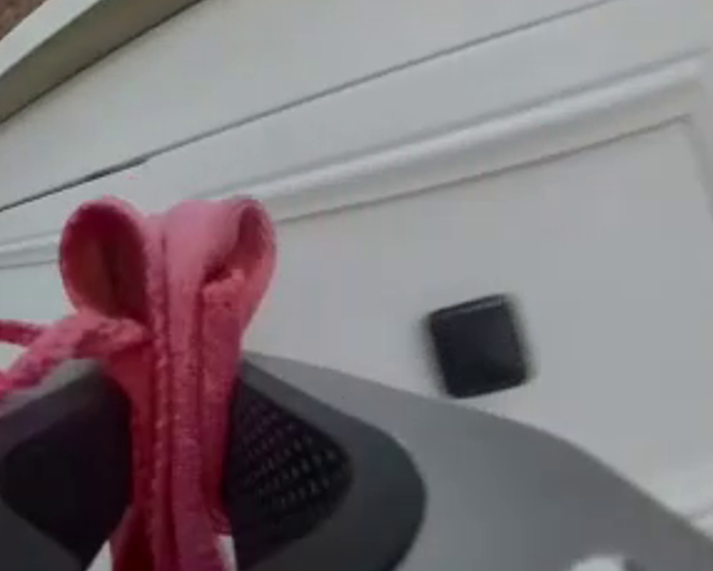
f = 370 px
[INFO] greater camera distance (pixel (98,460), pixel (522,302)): pixel (522,302)
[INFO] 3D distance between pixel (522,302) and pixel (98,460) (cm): 13.7
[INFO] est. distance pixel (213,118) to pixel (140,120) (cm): 5.4
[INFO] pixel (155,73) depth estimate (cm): 17.3
